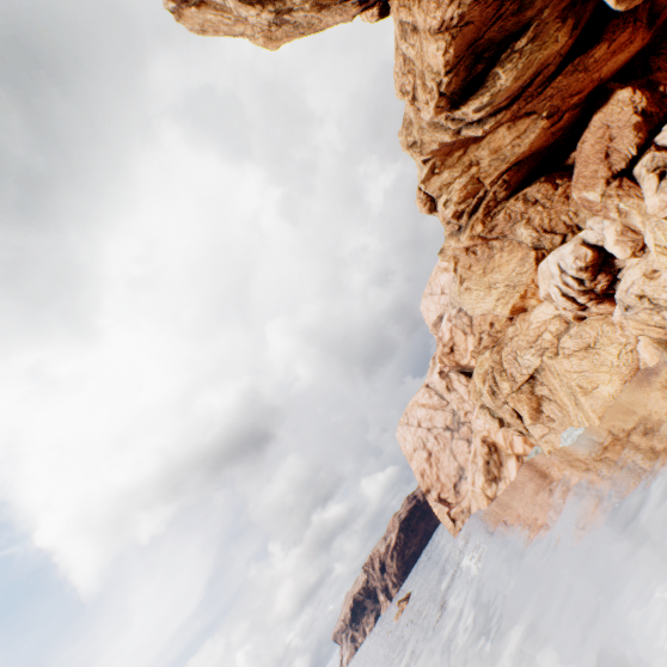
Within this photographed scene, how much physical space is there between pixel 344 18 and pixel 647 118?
89.2 ft

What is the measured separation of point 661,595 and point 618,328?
33.4m

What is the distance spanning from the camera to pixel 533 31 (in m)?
26.9

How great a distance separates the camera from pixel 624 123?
35287 millimetres

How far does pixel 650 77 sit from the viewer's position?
3605 centimetres

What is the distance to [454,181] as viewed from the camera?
47.4 meters

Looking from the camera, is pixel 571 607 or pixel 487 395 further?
pixel 487 395

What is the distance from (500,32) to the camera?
26848 millimetres

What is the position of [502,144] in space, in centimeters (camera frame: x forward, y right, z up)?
(4115, 1722, 1923)

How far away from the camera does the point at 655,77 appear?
35563 millimetres

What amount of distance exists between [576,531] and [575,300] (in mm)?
25372

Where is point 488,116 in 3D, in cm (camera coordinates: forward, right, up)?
(3406, 1301, 1821)

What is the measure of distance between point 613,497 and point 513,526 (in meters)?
24.5

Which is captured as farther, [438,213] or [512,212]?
[438,213]

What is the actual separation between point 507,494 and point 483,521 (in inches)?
358

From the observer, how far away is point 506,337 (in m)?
62.2

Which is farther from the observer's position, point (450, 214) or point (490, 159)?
point (450, 214)

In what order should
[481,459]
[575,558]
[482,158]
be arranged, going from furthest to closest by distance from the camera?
1. [481,459]
2. [482,158]
3. [575,558]

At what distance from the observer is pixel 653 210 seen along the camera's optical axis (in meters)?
32.3

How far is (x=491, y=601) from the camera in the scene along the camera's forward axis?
1610 inches

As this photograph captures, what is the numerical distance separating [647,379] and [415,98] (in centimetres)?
3412

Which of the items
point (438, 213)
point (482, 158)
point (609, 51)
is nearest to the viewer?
point (609, 51)

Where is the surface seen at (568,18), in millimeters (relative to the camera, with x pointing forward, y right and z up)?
(27367, 15537, 20809)
